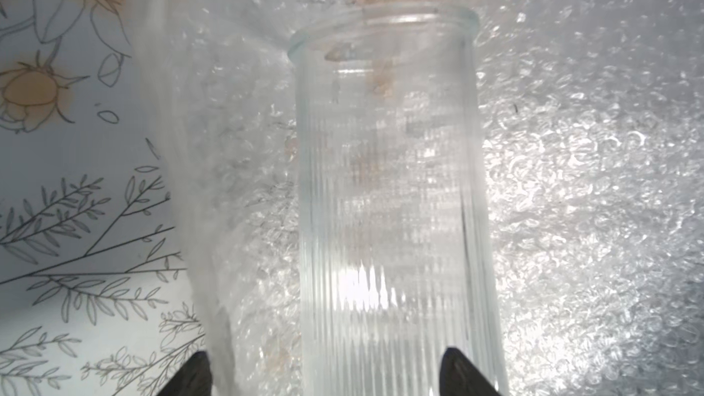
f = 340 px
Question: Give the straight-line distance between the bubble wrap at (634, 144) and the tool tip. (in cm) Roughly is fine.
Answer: About 17 cm.

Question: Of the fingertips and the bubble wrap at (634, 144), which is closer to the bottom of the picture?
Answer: The fingertips.

